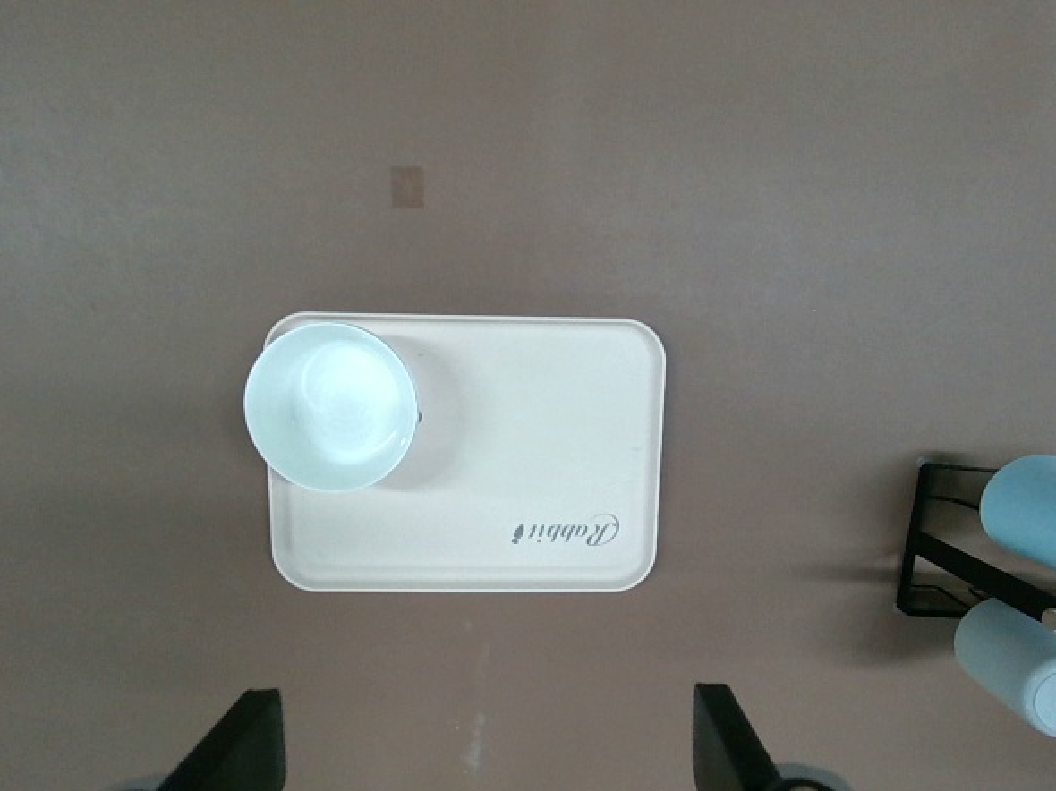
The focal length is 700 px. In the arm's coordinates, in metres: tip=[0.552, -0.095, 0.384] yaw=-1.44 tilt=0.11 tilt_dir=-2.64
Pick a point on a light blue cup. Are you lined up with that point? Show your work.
Light blue cup: at (1040, 505)
Going straight down, the gripper lands at: (503, 425)
Error right in the picture: about 0.353 m
Error up in the picture: about -0.045 m
Picture right, in the arm's axes = (cos(yaw), sin(yaw)) = (cos(-1.44), sin(-1.44)) = (0.130, -0.991)
Picture up, in the arm's axes = (-sin(yaw), cos(yaw)) = (0.991, 0.130)
Move = error right * picture right + error up * picture up = 0.353 * (0.130, -0.991) + (-0.045) * (0.991, 0.130) = (0.001, -0.356) m
Goal = tip + move = (0.552, -0.095) + (0.001, -0.356) = (0.553, -0.451) m
Distance to move = sqrt(0.001^2 + (-0.356)^2) = 0.356 m
Lined up (within 0.02 m)? 0.356 >= 0.02, so no
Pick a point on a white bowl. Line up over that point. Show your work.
White bowl: at (328, 394)
Going straight down, the gripper lands at: (503, 425)
Error right in the picture: about -0.130 m
Error up in the picture: about 0.030 m
Picture right, in the arm's axes = (cos(yaw), sin(yaw)) = (cos(-1.44), sin(-1.44)) = (0.130, -0.991)
Picture up, in the arm's axes = (-sin(yaw), cos(yaw)) = (0.991, 0.130)
Move = error right * picture right + error up * picture up = -0.130 * (0.130, -0.991) + 0.030 * (0.991, 0.130) = (0.013, 0.133) m
Goal = tip + move = (0.552, -0.095) + (0.013, 0.133) = (0.565, 0.038) m
Distance to move = sqrt(0.013^2 + 0.133^2) = 0.134 m
Lined up before moving (within 0.02 m)? 0.134 >= 0.02, so no
